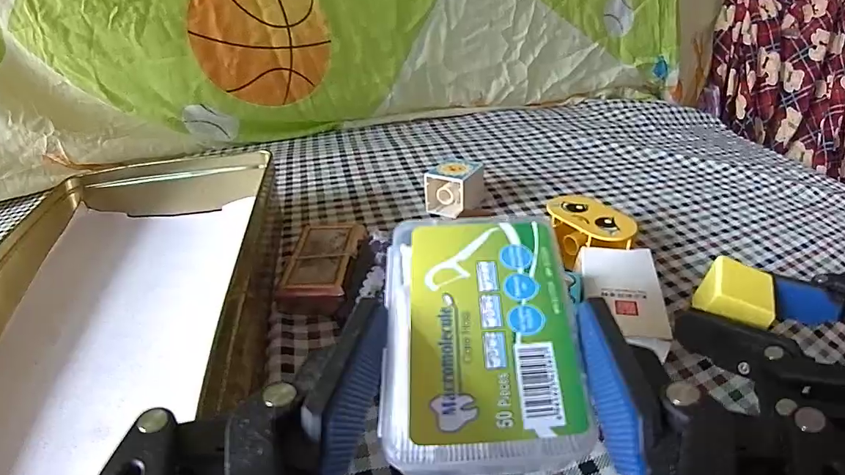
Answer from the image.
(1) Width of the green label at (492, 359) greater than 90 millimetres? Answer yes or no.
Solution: no
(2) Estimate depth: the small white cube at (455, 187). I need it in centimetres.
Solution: 32.5 centimetres
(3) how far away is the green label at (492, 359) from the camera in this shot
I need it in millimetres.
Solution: 106 millimetres
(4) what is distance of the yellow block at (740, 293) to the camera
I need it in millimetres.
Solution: 152 millimetres
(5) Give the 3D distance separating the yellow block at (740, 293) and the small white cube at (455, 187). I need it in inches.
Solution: 8.5 inches
